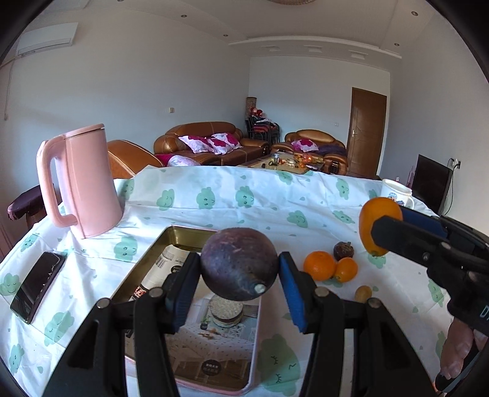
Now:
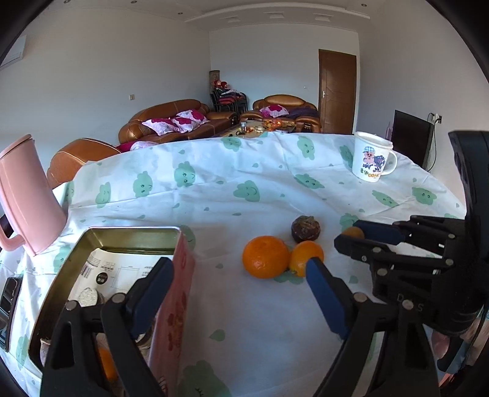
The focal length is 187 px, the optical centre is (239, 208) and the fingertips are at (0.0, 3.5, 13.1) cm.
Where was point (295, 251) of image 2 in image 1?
[339, 264]
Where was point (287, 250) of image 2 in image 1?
[334, 262]
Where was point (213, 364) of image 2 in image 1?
[285, 337]
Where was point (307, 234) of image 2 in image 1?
[345, 254]
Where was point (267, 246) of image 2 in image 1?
[323, 257]
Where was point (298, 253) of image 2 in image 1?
[341, 265]
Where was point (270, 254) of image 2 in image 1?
[325, 263]
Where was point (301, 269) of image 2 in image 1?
[344, 275]
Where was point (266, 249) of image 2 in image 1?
[322, 259]
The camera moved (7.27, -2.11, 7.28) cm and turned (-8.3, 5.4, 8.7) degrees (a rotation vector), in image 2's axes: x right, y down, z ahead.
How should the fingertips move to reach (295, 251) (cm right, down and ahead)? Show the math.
Match in image 1: (339, 264)
Lens distortion: too large to triangulate
Depth ≈ 17.9 cm
Right of the camera ≈ 5.6 cm
Down from the camera ≈ 4.3 cm
Offset = (right, down, depth) − fingertips = (5.6, 4.3, 17.9) − (0.0, 3.5, 13.1) = (5.6, 0.8, 4.8) cm
Would the fingertips close on that exact spot? no
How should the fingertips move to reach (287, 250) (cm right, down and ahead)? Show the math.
Match in image 1: (334, 262)
Lens distortion: too large to triangulate
Depth ≈ 18.1 cm
Right of the camera ≈ 4.9 cm
Down from the camera ≈ 4.2 cm
Offset = (right, down, depth) − fingertips = (4.9, 4.2, 18.1) − (0.0, 3.5, 13.1) = (4.9, 0.7, 5.0) cm
Would the fingertips close on that exact spot? no
